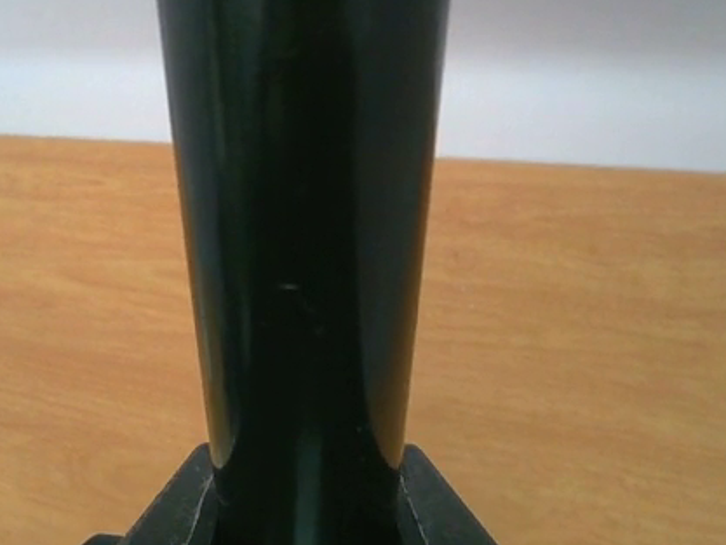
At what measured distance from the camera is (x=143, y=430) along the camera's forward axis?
0.525 m

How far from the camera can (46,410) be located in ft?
1.788

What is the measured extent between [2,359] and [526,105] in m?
0.515

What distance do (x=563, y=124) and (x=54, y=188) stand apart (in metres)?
0.524

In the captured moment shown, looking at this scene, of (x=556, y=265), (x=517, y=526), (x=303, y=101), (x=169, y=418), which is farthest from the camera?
(x=556, y=265)

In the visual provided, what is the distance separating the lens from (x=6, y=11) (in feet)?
2.102

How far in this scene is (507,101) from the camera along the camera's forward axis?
0.613m

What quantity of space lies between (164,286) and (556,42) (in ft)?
1.295

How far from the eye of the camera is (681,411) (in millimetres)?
495

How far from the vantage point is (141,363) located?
0.565m

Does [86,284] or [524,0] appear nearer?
[524,0]

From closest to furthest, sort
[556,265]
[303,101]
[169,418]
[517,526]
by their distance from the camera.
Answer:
[303,101]
[517,526]
[169,418]
[556,265]

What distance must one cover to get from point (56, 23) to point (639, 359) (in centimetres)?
60.4

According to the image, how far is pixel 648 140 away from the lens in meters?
0.617

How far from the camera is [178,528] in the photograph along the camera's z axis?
0.218 ft

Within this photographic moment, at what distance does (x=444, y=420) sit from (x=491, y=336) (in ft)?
0.265

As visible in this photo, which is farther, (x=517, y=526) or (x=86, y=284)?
(x=86, y=284)

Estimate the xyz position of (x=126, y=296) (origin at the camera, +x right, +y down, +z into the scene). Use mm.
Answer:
(-216, 22, 610)

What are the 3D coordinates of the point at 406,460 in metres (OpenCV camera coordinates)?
(0.005, 0.022, 0.084)

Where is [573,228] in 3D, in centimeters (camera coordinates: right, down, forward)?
(18.0, -3.8, 60.5)

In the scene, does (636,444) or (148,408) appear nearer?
(636,444)

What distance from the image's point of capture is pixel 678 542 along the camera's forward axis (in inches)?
17.49
